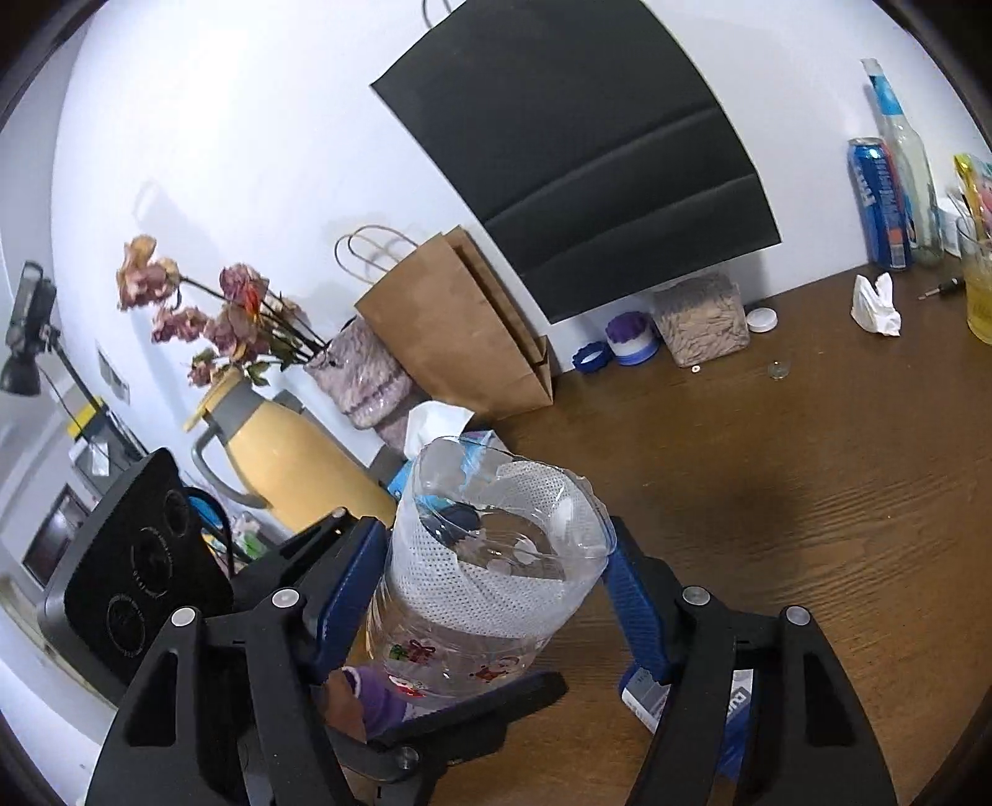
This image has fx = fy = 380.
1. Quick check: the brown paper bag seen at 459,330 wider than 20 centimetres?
Yes
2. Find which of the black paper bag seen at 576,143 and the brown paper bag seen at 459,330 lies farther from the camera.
The brown paper bag
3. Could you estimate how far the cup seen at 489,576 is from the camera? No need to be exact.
9 centimetres
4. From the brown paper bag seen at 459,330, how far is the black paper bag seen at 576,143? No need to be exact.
29 centimetres
